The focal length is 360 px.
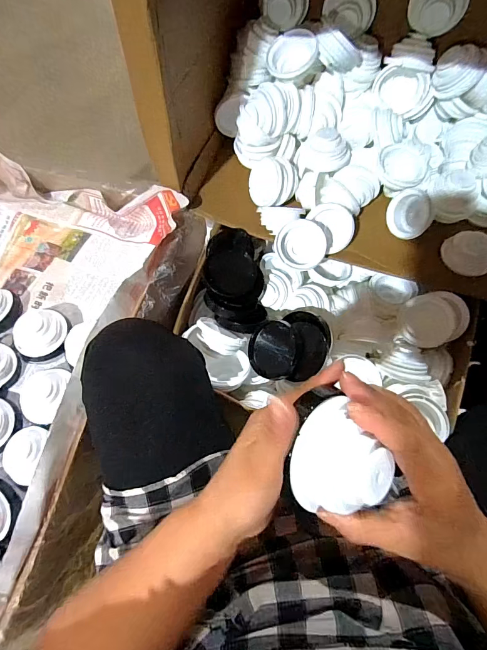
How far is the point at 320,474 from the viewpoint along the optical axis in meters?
0.260

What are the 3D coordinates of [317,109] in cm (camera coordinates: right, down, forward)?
(12.2, -35.9, 59.2)

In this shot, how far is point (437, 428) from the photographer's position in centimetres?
53.4

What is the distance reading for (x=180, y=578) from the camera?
25.8 cm

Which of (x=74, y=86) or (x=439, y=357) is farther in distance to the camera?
(x=74, y=86)

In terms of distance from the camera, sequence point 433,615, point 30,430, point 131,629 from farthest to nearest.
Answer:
point 30,430 → point 433,615 → point 131,629

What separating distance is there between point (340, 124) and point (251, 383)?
48.0cm

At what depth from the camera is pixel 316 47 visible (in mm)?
552

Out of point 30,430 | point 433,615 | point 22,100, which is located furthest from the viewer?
point 22,100

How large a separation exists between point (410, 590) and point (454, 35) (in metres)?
0.813

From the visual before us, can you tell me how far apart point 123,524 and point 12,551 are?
16.3 cm

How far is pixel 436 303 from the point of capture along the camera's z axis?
572 mm

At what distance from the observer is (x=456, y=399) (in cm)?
55.3

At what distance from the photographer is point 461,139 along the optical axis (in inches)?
24.92

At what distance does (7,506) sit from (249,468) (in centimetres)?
44.5

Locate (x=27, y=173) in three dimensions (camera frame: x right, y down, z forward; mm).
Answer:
(-427, -301, 703)

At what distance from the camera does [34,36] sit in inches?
51.39

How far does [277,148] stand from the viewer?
630mm

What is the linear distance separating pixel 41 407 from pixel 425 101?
786mm

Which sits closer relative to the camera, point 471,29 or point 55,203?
point 471,29

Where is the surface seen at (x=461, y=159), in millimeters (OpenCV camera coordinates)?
(380, -290, 626)

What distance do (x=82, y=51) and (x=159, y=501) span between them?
5.177ft
